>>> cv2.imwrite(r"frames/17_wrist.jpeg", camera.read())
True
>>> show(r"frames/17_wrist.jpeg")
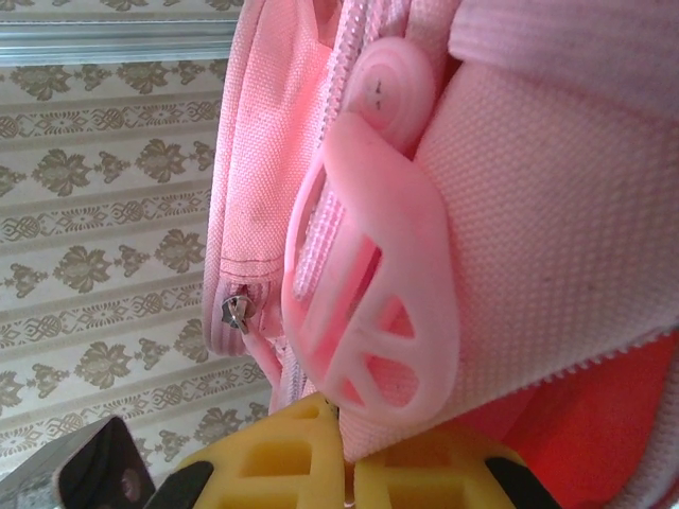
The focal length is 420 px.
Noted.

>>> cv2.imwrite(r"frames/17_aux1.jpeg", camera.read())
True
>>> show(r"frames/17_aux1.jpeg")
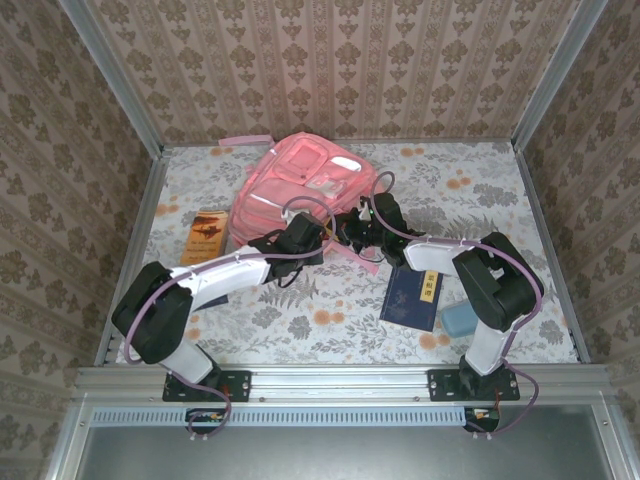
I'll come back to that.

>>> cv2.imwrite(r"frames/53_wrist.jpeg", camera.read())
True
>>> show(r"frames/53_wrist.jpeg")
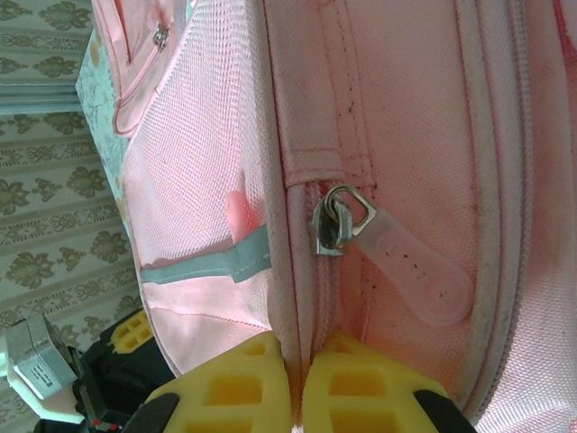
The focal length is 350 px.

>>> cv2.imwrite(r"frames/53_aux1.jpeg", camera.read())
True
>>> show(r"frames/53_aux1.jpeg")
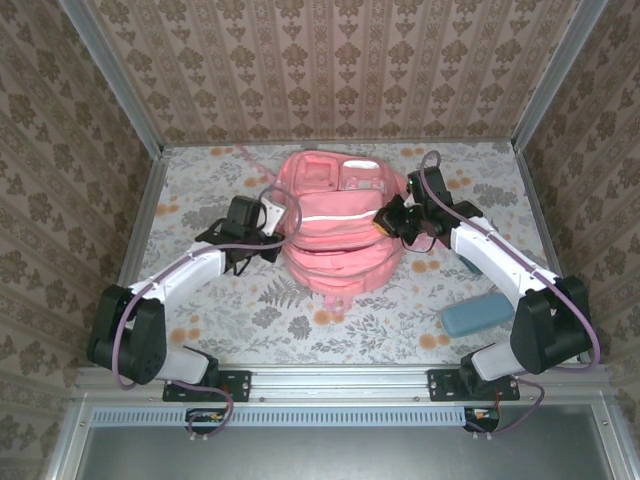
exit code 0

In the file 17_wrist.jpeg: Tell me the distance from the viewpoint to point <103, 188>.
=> 60.4 cm
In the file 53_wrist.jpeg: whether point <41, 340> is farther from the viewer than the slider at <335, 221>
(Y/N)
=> Y
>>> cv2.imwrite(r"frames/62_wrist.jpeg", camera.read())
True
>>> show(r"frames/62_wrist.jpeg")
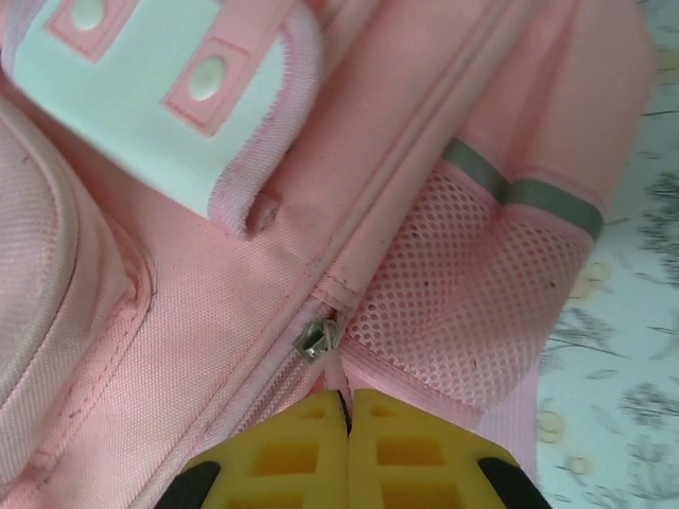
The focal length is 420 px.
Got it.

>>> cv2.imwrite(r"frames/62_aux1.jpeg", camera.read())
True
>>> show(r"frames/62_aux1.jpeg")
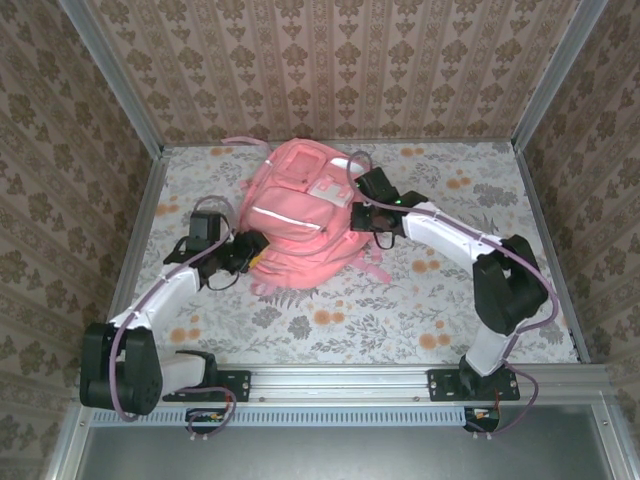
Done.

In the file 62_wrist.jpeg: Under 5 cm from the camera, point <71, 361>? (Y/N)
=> N
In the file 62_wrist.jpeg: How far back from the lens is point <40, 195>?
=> 11.5 cm
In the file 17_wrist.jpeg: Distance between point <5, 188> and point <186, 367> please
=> 35.3 cm
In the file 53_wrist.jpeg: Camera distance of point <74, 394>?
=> 26.2 cm
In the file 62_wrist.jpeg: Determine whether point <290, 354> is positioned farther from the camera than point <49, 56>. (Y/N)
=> N
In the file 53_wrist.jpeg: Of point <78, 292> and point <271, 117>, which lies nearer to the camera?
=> point <271, 117>
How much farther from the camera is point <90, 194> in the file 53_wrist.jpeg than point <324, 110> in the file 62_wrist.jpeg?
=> 61.1 cm
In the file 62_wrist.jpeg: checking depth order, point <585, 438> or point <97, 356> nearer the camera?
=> point <97, 356>
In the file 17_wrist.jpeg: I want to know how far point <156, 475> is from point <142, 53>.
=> 63.1 cm
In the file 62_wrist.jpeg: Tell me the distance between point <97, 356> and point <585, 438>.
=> 19.0 cm
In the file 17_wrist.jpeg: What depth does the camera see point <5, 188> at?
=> 56.4 cm
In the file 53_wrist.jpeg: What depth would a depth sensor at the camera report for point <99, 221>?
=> 72.3 cm
